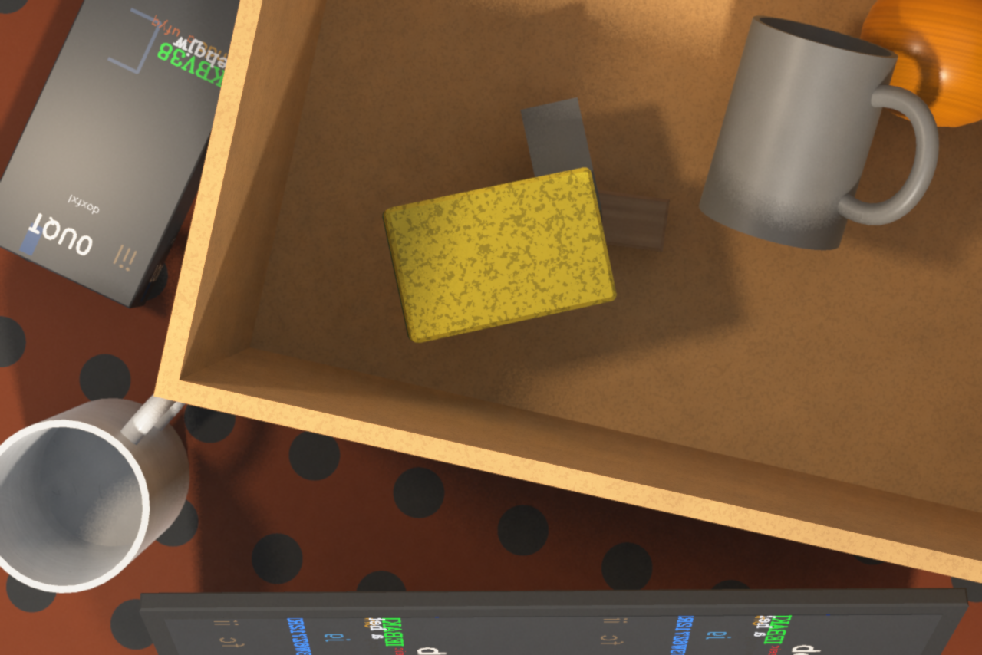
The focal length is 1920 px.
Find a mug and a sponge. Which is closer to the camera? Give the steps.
Mug: at (89, 492), depth ≈ 95.6 cm
Sponge: at (499, 255), depth ≈ 85.8 cm
Depths: 85.8 < 95.6
Answer: sponge
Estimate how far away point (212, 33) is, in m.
0.91
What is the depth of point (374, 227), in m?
0.95
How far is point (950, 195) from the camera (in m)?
0.95
